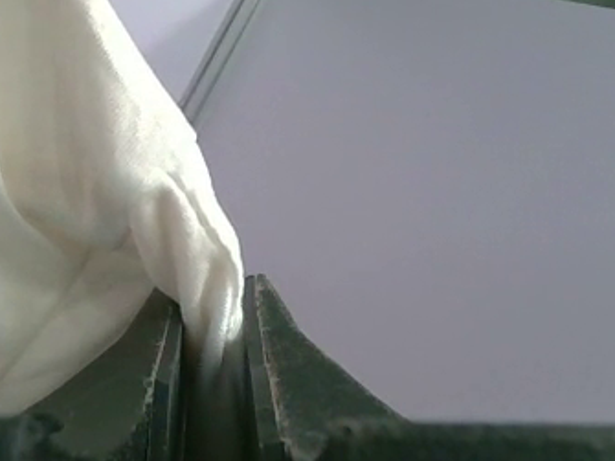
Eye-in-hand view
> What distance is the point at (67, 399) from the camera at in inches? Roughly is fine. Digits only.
3
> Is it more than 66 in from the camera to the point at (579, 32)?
nope
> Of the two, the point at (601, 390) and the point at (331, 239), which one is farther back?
point at (331, 239)
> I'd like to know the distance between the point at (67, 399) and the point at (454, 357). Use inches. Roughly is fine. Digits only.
25
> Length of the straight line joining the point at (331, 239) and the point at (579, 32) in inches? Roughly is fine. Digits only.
12
